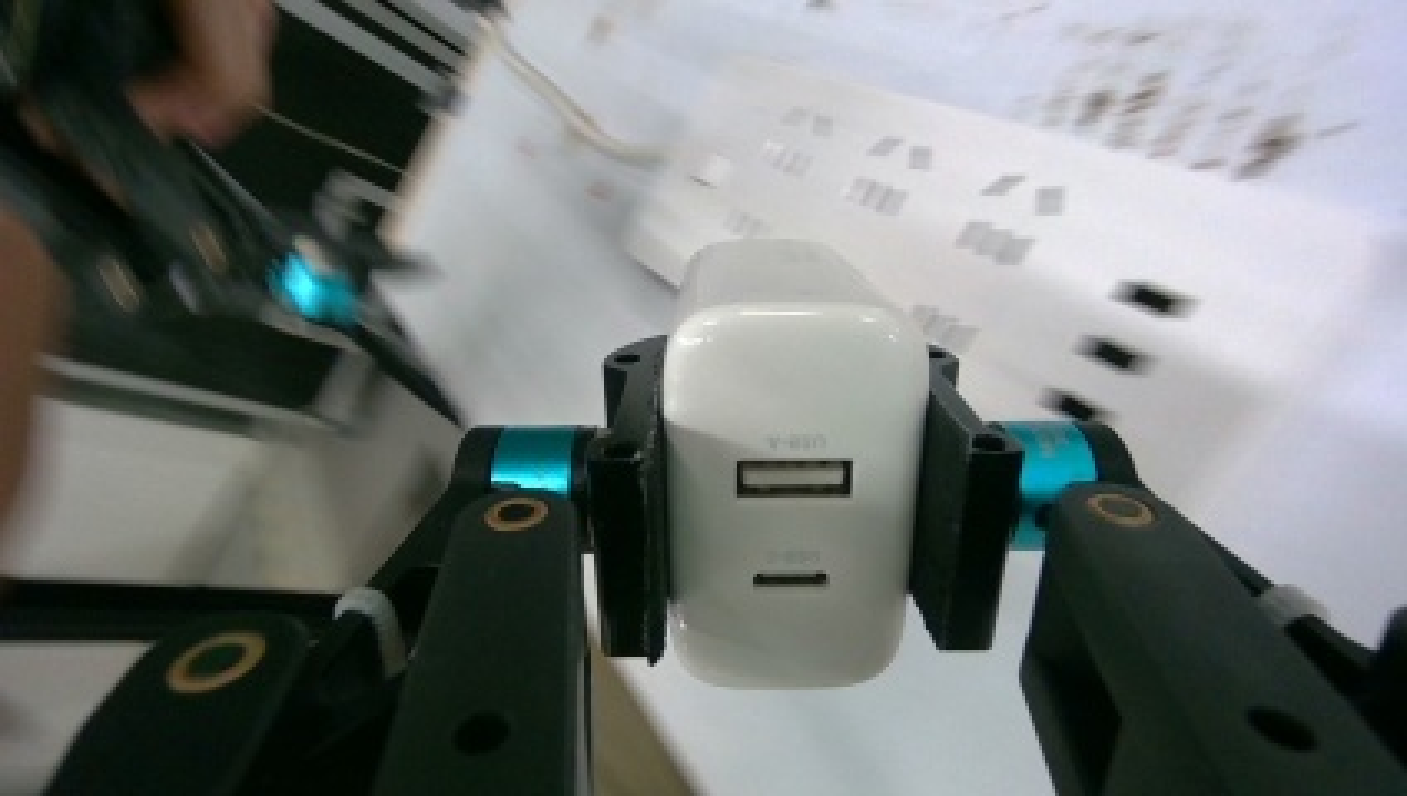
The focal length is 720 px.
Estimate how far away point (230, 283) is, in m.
0.182
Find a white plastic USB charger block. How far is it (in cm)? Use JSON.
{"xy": [794, 356], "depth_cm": 8.7}
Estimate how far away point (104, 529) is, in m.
2.018
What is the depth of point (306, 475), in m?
2.146
